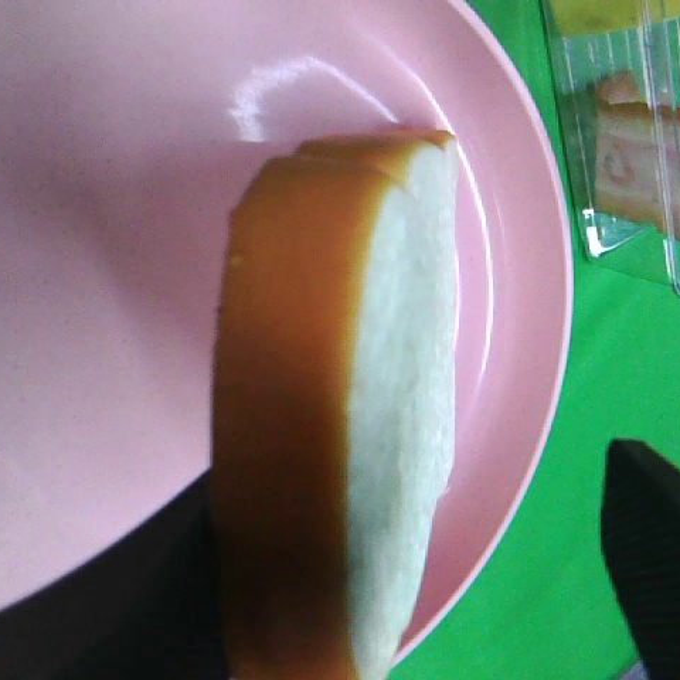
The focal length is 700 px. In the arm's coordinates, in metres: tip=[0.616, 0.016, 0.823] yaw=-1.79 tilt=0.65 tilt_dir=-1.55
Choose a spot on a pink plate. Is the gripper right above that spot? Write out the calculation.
Pink plate: pixel (135, 114)
Going straight down, the gripper lands at: (236, 368)
Error right in the image ≈ -0.021 m
Error up in the image ≈ 0.064 m
Image right, in the arm's axes = (cos(yaw), sin(yaw)) = (cos(-1.79), sin(-1.79)) = (-0.217, -0.976)
Image up, in the arm's axes = (-sin(yaw), cos(yaw)) = (0.976, -0.217)
Move = error right × image right + error up × image up = -0.021 × (-0.217, -0.976) + 0.064 × (0.976, -0.217) = (0.067, 0.007) m
Target = tip + move = (0.616, 0.016) + (0.067, 0.007) = (0.683, 0.023) m
Length of the move = √(0.067² + 0.007²) = 0.067 m
Lined up (within 0.02 m)? 0.067 ≥ 0.02, so no
